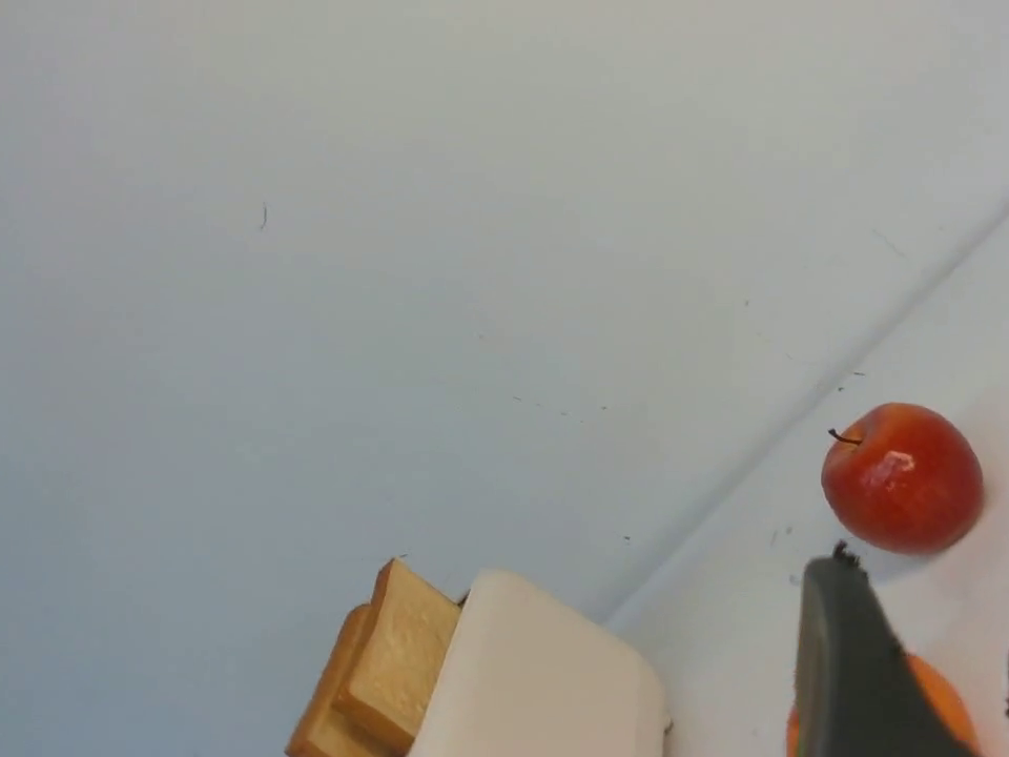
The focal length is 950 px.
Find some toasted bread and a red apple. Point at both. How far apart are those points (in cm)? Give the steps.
Toasted bread: pixel (399, 657), depth ≈ 54.5 cm
Red apple: pixel (901, 477), depth ≈ 50.1 cm
Gap across the image ≈ 29.1 cm
Depth gap = 54.5 - 50.1 = 4.4 cm
Distance = √(gap across the image² + depth gap²) = √(29.1² + 4.4²) = 29.4 cm
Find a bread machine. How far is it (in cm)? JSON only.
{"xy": [536, 673], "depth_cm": 58.4}
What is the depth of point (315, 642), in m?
0.925
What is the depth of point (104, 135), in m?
0.711
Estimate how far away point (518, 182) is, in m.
0.757
